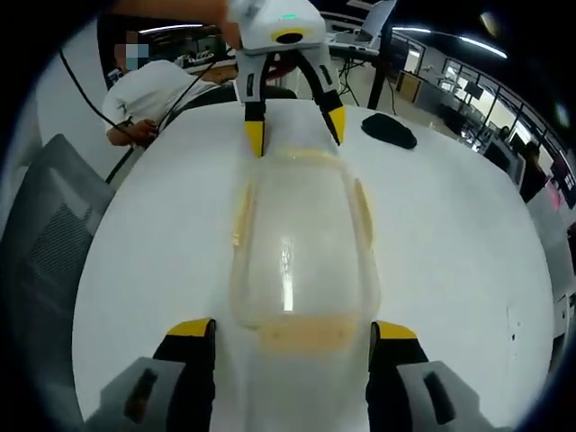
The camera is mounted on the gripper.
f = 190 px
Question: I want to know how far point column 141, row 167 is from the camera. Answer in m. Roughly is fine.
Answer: 0.22 meters

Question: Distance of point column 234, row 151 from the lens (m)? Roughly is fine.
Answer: 0.23 meters

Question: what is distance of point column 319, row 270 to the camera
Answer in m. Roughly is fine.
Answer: 0.14 meters

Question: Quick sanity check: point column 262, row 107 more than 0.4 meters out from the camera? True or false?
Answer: false

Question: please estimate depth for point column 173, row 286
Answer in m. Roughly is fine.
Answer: 0.13 meters

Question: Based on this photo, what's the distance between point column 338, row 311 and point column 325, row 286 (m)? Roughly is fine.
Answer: 0.02 meters

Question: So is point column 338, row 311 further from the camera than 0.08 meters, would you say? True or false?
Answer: true

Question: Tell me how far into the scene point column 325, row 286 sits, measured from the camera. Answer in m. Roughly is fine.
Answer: 0.14 meters

